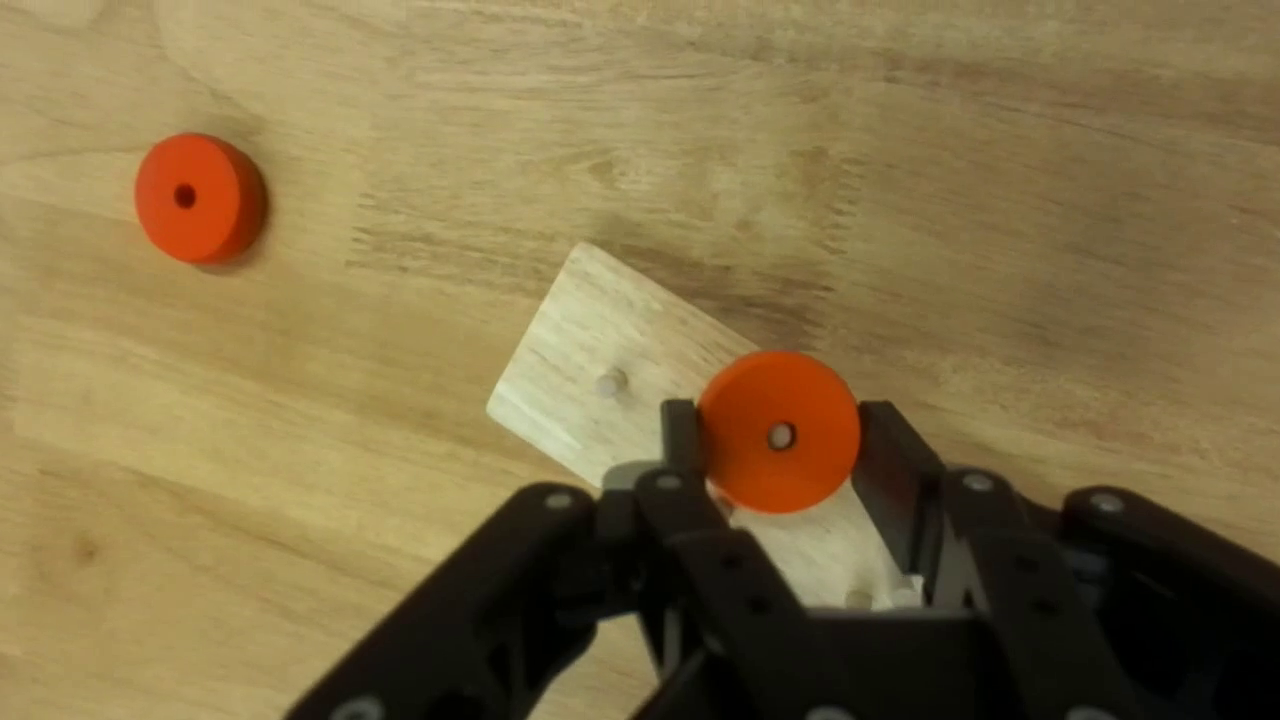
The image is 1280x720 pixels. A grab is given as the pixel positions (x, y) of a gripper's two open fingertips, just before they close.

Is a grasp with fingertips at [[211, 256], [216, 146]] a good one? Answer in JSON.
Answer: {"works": false, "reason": "too_narrow"}

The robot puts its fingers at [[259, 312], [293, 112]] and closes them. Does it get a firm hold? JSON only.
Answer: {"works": false, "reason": "slips"}

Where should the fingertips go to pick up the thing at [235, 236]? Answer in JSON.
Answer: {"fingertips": [[198, 299], [221, 101]]}

